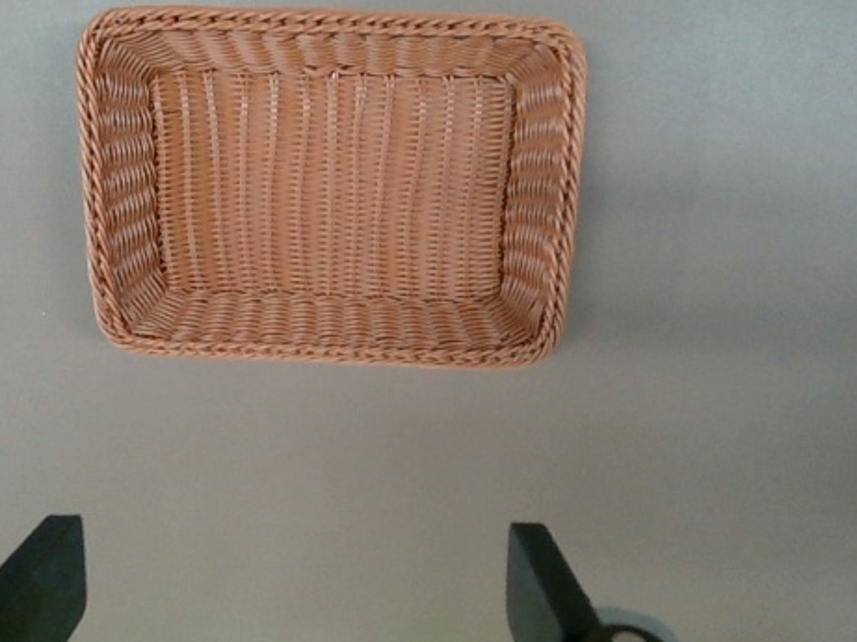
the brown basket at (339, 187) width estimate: 9.5 inches.
